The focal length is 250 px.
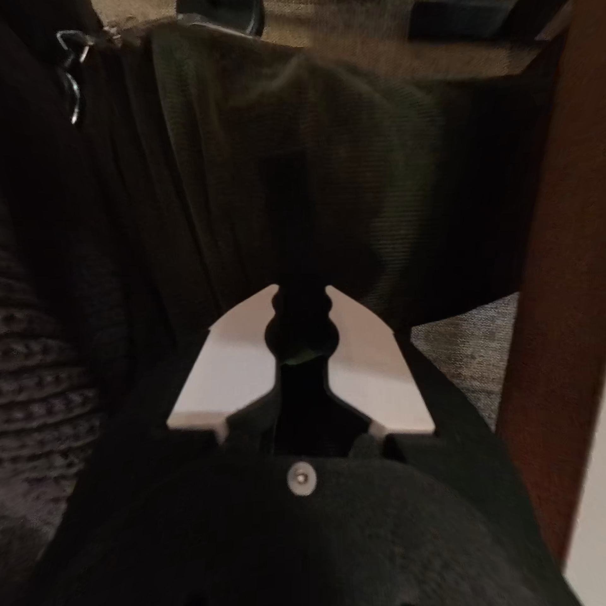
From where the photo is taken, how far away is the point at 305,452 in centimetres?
14.5

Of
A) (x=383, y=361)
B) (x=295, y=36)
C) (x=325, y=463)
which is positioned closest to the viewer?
(x=325, y=463)

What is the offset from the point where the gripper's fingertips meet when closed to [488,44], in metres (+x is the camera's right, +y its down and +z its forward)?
(0.495, -0.681, 0.532)

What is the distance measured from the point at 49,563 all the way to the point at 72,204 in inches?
4.33

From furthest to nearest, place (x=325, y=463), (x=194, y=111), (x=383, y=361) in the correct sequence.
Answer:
(x=194, y=111) > (x=383, y=361) > (x=325, y=463)

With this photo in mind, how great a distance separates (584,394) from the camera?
0.068 metres

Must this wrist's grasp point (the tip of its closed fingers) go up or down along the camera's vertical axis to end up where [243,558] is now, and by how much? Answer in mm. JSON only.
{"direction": "down", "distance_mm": 48}

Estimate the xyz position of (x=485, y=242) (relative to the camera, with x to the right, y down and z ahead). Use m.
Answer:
(0.108, -0.036, 0.150)

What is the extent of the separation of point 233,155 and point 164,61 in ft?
0.177

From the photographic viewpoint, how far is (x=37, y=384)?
0.227ft

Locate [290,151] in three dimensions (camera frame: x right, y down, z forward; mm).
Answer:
(-6, -75, 126)

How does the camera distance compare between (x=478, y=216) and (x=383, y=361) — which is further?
(x=478, y=216)

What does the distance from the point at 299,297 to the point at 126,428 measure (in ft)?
0.309

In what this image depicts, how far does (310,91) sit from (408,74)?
821mm

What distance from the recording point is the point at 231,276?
12.9cm

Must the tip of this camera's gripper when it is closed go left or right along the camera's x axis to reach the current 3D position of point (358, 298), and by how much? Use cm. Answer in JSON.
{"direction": "right", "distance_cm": 3.3}

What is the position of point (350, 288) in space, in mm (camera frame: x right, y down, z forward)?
(27, -9, 147)

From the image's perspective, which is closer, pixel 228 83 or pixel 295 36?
pixel 228 83

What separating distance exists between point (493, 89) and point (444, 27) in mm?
851

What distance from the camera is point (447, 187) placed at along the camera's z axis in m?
0.142

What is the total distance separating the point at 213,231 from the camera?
125mm

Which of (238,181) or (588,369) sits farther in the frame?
(238,181)

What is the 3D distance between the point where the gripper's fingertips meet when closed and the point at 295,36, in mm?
921

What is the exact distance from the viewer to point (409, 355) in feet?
0.283

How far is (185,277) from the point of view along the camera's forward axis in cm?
12.3

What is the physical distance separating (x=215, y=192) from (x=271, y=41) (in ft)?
2.943

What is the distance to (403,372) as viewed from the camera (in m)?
0.080
